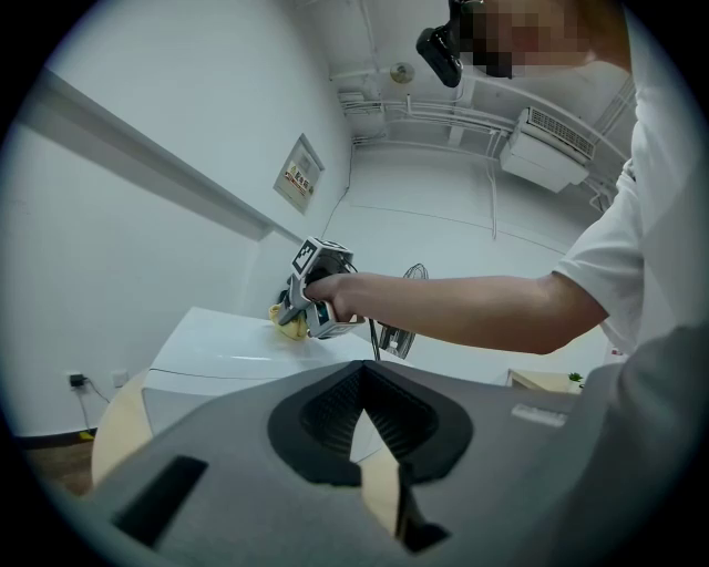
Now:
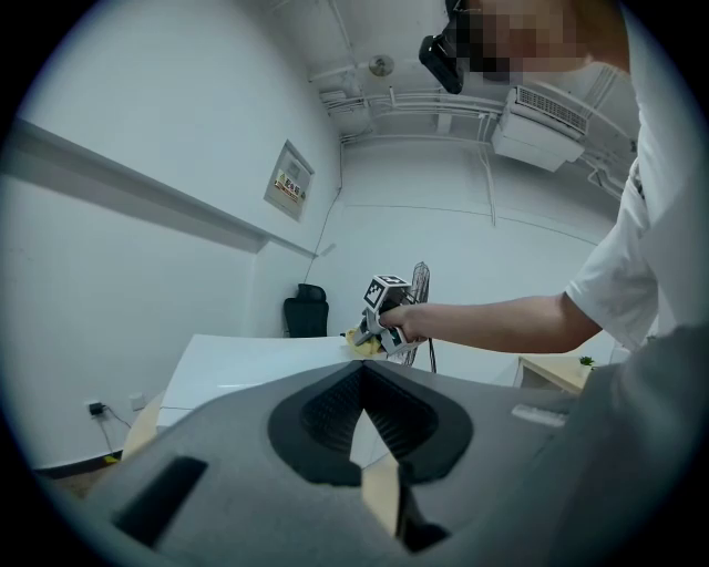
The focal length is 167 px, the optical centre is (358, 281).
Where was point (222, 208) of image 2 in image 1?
[231, 191]
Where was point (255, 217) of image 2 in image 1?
[262, 204]
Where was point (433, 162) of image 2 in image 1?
[441, 172]
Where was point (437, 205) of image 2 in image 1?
[440, 214]
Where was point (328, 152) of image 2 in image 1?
[340, 151]
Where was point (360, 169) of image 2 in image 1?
[369, 172]
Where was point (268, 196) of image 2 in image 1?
[277, 186]
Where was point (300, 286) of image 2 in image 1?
hidden
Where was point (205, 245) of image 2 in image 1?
[209, 226]
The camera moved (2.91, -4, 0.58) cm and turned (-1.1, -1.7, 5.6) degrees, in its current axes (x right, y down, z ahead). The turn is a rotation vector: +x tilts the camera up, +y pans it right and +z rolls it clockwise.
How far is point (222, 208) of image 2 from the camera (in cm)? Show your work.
Same point in image 1: (231, 191)
Lens distortion: too large to triangulate
Depth by eye ≈ 74.7 cm
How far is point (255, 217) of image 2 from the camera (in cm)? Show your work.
Same point in image 1: (262, 204)
Lens distortion: too large to triangulate
Depth by eye ≈ 98.0 cm
